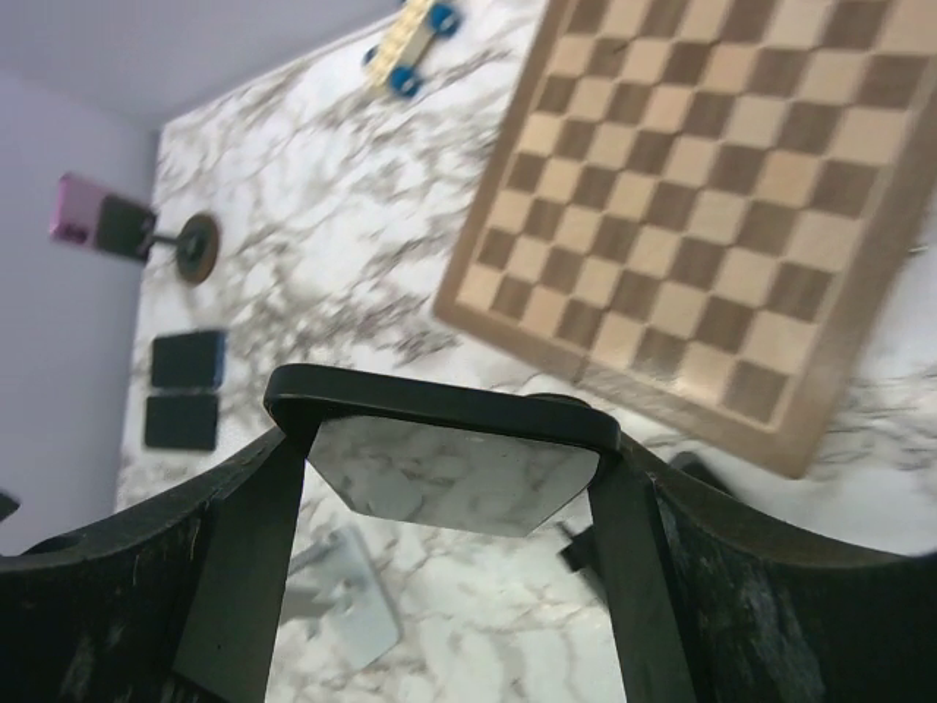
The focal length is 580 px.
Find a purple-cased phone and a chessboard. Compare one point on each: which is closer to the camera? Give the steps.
Purple-cased phone: pixel (92, 218), depth ≈ 60.7 cm
Chessboard: pixel (697, 211), depth ≈ 35.9 cm
Depths: 35.9 < 60.7
Closer to the camera: chessboard
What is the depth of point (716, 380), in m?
0.341
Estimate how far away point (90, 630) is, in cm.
6.5
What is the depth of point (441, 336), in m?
0.491
